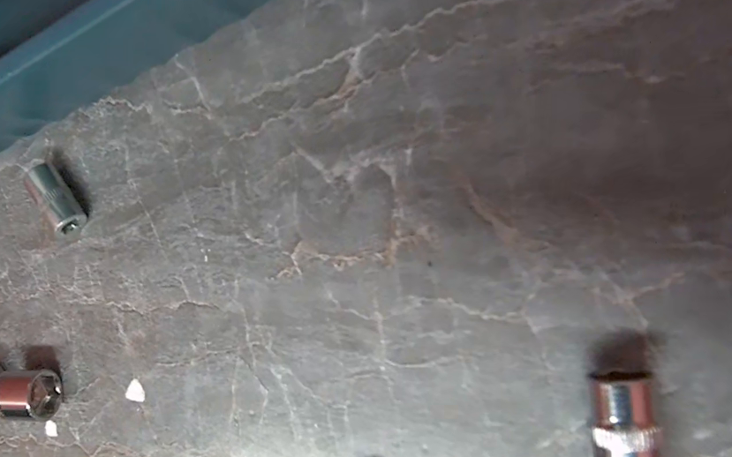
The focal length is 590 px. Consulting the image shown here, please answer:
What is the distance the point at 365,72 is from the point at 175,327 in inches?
4.08

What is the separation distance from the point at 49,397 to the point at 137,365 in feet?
0.14

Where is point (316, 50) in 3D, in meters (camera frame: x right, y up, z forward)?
(-0.018, 0.051, 0.193)

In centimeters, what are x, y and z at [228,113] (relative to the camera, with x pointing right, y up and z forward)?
(-4.8, 3.6, 20.0)

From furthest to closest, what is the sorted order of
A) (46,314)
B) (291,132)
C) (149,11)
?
(46,314) > (291,132) > (149,11)

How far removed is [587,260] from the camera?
177 mm

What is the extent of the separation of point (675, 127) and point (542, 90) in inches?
1.26

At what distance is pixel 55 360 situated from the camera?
22.0 cm

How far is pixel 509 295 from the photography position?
0.18m

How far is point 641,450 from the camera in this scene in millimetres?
160

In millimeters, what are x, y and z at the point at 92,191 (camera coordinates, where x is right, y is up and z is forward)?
(-105, 14, 214)

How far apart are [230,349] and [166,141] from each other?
0.07 meters

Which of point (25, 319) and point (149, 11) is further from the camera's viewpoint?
point (25, 319)

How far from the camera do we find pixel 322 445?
0.638 feet

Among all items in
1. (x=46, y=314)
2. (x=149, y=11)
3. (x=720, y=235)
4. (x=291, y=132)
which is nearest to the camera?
(x=149, y=11)

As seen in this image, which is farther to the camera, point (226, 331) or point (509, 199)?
point (226, 331)

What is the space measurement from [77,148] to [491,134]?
14.7 cm

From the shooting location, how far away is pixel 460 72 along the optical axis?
18.3 centimetres

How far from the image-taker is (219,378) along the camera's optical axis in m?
0.20

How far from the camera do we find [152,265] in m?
0.21

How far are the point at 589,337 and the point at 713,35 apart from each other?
0.241 ft

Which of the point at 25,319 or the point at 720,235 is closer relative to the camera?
the point at 720,235

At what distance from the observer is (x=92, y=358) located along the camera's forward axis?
0.22 metres
